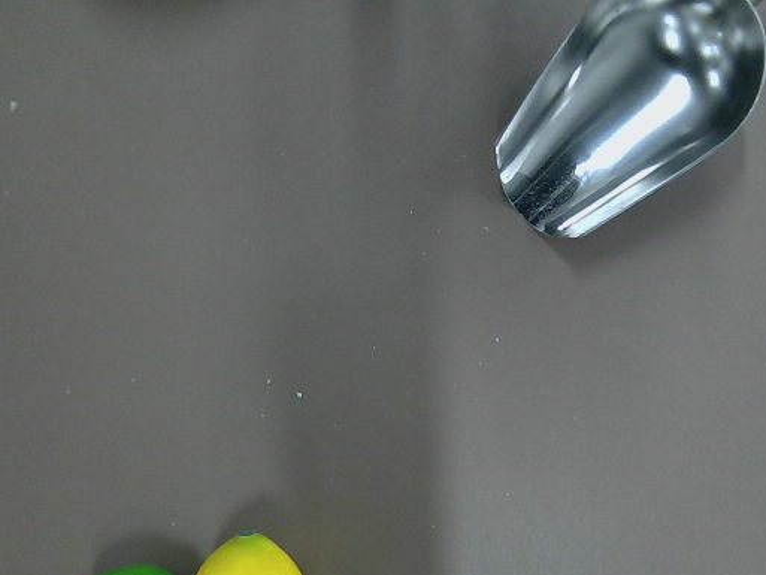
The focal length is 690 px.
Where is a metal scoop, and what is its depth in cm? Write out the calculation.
Position in the image: (654, 78)
Opposite edges: (564, 40), (710, 152)
Apparent size = sqrt((710 - 564)^2 + (152 - 40)^2) = 184 px
Real size: about 9.4 cm
Depth = focal length * real size / apparent size = 690 * 9.4 / 184 = 35.2 cm
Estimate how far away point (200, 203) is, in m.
0.402
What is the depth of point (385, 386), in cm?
39.3
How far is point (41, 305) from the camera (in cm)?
41.1
